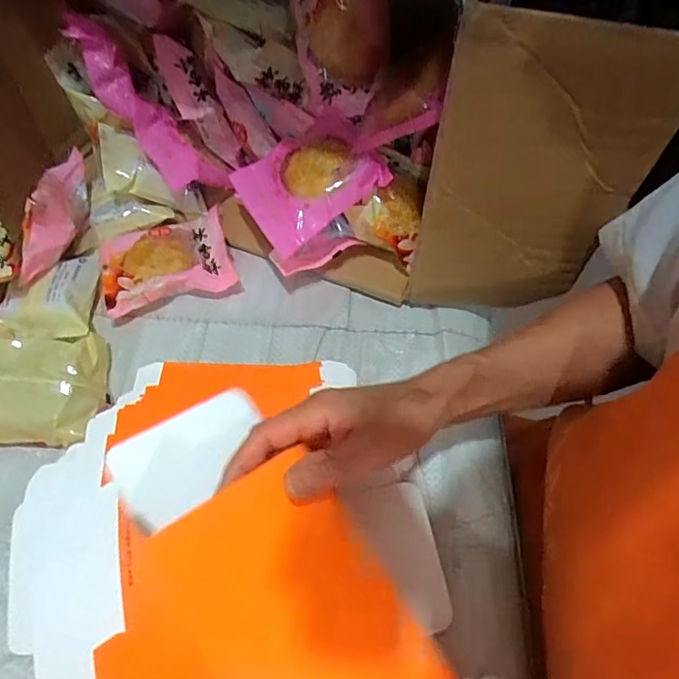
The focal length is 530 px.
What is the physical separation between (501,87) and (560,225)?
0.120m

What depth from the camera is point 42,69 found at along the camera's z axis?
507 millimetres

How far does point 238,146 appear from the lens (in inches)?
20.96

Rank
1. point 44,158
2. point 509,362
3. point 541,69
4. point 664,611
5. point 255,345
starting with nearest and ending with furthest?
point 664,611
point 541,69
point 509,362
point 255,345
point 44,158

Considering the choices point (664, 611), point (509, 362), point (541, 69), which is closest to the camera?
point (664, 611)

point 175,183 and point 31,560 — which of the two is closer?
point 31,560

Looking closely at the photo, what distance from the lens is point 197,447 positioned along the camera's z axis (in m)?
0.334

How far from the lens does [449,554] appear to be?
382 millimetres

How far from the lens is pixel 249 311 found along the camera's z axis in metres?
0.502

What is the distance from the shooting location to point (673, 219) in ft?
1.002

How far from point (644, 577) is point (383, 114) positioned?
35.6cm

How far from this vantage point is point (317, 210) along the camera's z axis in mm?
446

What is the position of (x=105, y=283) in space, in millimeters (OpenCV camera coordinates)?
(-218, -52, 494)

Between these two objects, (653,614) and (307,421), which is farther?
(307,421)

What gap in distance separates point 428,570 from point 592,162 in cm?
28.7

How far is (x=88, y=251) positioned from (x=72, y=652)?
1.134 feet

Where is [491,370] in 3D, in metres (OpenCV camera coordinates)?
(0.096, 0.020, 0.335)

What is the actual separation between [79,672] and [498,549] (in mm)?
290

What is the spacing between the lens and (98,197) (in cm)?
52.0

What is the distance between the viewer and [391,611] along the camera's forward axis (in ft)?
0.927

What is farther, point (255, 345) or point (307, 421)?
point (255, 345)

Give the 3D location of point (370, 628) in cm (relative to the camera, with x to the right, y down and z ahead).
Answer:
(1.6, 15.1, 27.7)

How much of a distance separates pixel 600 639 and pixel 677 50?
291 mm
